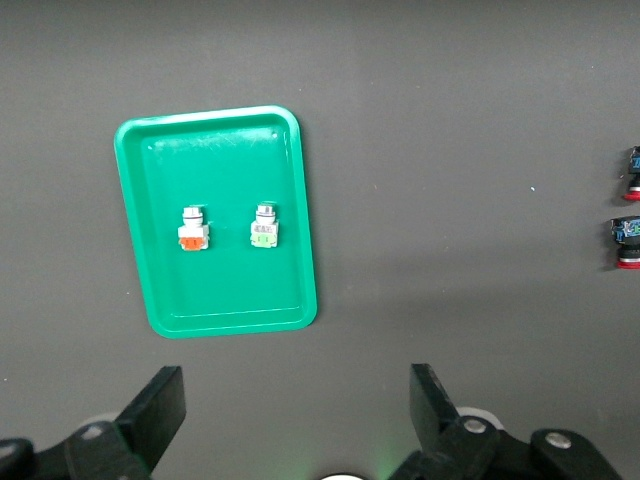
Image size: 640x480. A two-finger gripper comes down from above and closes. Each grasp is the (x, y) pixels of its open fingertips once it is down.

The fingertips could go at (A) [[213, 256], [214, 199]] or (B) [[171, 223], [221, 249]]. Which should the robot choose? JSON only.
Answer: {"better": "B", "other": "slips"}

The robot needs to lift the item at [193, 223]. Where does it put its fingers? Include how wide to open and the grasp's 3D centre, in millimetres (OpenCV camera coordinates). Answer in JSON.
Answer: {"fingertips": [[177, 226], [215, 226]], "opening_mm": 59, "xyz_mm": [-192, -27, 588]}

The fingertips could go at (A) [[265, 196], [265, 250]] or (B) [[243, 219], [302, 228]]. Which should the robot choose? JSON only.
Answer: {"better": "A", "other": "blocked"}

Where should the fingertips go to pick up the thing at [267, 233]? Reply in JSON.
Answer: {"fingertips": [[247, 223], [285, 224]]}

